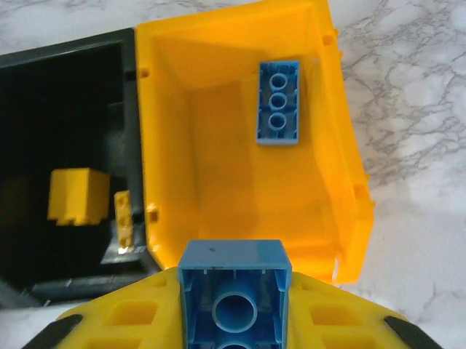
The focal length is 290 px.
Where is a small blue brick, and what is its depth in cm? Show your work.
Position in the image: (279, 76)
Edges: (277, 62), (277, 145)
Size in the image = 145 − 62 = 83 px
True size ≈ 6.5 cm
Distance = focal length × true size / size in the image = 290 × 6.5 / 83 = 22.7 cm
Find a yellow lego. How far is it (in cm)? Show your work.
Position in the image: (80, 190)
Edges: (78, 169), (78, 225)
Size in the image = 225 − 169 = 56 px
True size ≈ 4.4 cm
Distance = focal length × true size / size in the image = 290 × 4.4 / 56 = 22.8 cm
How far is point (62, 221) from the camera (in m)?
0.220
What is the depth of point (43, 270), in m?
0.221
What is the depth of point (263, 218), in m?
0.227
